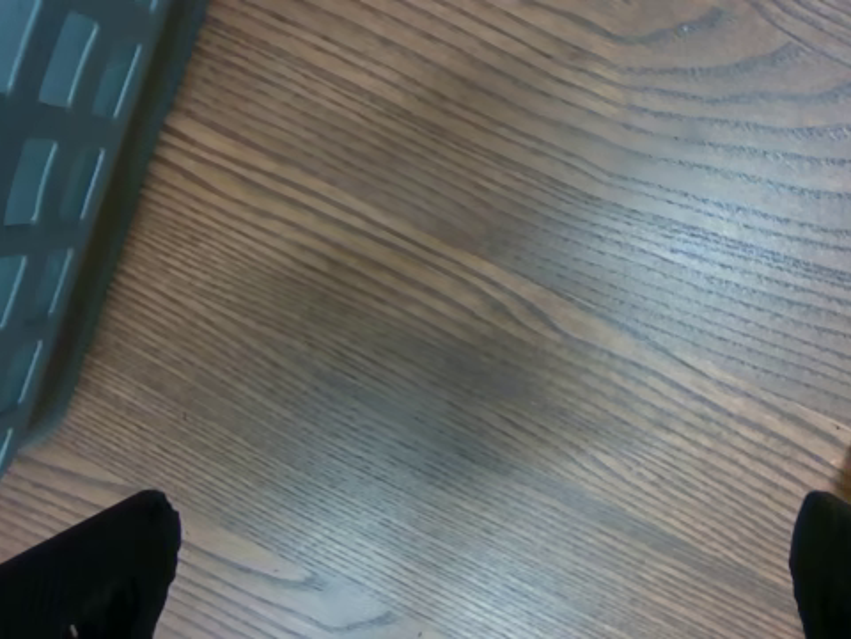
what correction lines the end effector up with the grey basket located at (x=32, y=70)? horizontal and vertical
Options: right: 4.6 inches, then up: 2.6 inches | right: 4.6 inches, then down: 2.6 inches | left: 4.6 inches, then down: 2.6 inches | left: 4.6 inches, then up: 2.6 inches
left: 4.6 inches, then up: 2.6 inches
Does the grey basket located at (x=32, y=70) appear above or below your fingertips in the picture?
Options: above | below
above
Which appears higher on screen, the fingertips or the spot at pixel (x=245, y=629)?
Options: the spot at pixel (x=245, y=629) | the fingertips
the fingertips
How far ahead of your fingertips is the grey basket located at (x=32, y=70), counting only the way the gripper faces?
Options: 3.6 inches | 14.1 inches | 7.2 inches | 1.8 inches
3.6 inches
